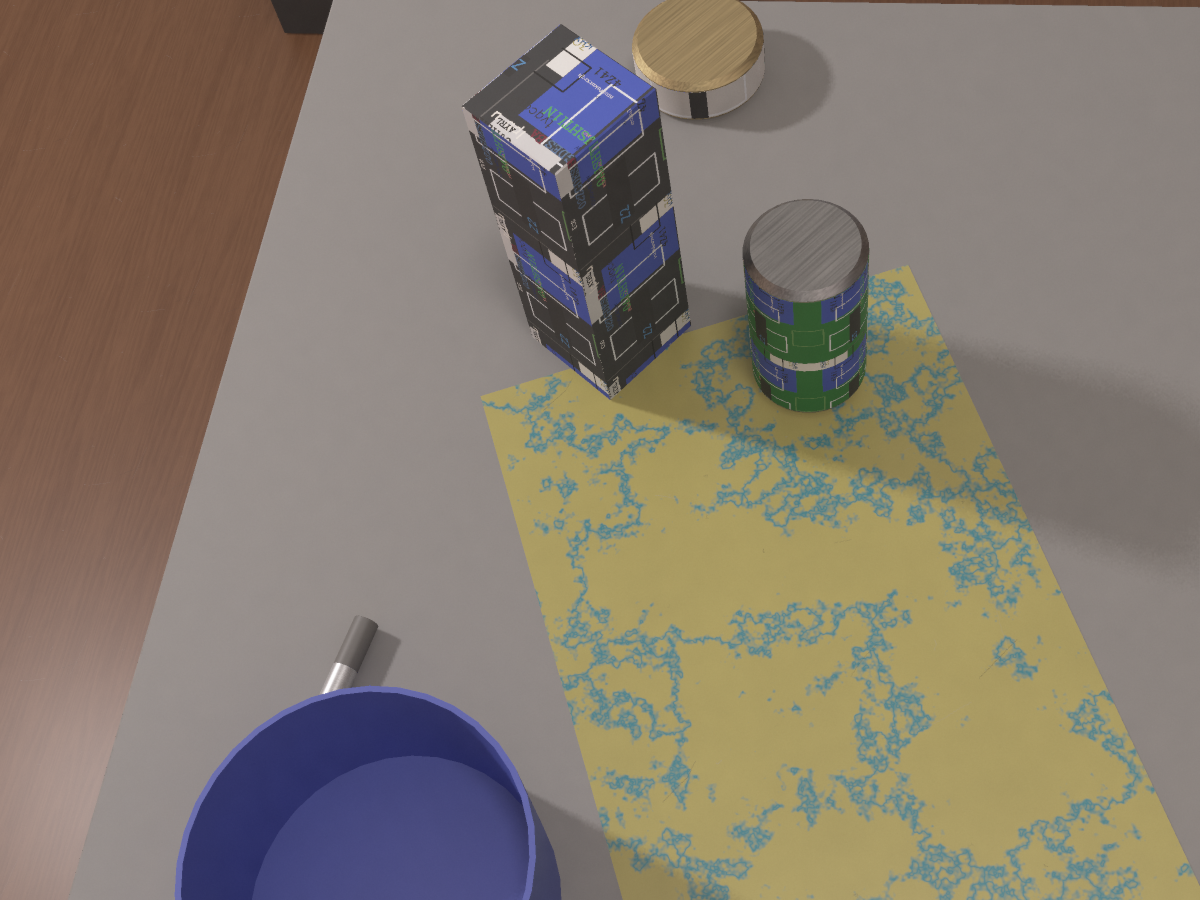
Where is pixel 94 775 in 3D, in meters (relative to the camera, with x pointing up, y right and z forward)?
(-0.373, -0.580, 1.843)

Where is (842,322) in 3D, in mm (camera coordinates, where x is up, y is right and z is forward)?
(68, 128, 851)

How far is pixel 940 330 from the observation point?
945mm

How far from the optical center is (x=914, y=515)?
2.919 ft

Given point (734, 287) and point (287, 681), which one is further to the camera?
point (734, 287)

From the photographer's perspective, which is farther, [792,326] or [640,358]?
[640,358]

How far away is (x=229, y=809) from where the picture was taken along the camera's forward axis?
2.589ft

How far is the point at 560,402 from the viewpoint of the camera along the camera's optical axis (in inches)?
37.60

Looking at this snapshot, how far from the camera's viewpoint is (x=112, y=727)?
1869 mm

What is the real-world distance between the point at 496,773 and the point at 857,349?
303 millimetres

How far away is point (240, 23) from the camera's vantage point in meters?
2.394

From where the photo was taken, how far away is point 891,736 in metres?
0.831

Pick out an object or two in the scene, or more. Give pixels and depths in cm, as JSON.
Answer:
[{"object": "battery", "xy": [350, 655], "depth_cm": 87.9}]

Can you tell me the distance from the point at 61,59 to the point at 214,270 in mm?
502

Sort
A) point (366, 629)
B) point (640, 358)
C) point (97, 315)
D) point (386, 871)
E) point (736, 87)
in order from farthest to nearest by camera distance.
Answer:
point (97, 315) > point (736, 87) > point (640, 358) > point (366, 629) > point (386, 871)

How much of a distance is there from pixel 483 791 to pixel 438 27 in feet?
1.797

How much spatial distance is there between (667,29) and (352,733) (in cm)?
50.1

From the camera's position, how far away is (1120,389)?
911 millimetres
